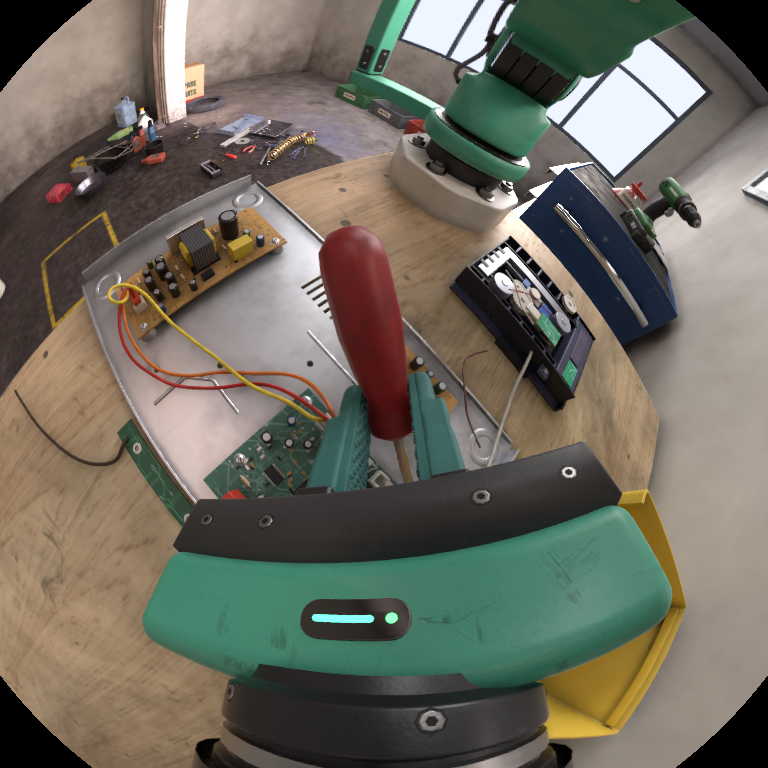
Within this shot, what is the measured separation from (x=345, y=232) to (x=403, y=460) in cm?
11.5

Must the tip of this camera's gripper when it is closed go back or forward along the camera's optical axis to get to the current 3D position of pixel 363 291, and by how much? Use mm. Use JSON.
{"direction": "back", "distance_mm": 45}

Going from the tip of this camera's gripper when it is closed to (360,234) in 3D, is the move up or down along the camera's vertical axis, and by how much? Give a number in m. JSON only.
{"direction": "up", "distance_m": 0.064}

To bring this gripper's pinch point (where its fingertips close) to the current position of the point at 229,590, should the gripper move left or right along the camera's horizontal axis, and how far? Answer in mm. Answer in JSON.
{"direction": "left", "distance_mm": 35}

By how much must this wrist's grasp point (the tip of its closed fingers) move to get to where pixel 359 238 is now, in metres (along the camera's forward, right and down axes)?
(-0.050, -0.012, -0.062)

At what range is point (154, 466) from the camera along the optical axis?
0.474ft

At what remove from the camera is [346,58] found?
1.916 m

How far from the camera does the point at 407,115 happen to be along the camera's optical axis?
82.90 inches

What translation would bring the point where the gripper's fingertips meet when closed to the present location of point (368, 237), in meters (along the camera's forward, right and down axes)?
(-0.049, -0.009, -0.063)

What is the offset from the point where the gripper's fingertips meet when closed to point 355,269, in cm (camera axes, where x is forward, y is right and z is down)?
(-4.8, -1.4, -4.9)

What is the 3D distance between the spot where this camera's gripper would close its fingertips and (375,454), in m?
0.060

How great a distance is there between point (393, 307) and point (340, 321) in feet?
0.074

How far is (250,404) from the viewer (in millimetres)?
177

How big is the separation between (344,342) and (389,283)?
0.031 metres

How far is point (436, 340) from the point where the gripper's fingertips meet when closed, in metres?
0.108

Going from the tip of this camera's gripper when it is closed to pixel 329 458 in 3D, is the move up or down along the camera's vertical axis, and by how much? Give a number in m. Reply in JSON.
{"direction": "down", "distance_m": 0.020}

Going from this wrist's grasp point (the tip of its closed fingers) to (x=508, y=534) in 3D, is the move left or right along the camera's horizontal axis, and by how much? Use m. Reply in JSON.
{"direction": "right", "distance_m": 0.020}

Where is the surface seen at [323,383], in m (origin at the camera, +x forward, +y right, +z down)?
(0.197, -0.042, 0.000)

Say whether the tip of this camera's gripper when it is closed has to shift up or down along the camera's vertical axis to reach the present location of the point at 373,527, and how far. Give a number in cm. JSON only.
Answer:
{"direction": "down", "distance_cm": 2.4}

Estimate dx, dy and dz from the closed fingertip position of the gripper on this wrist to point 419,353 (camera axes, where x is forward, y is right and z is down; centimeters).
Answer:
(7.6, 2.5, -3.0)
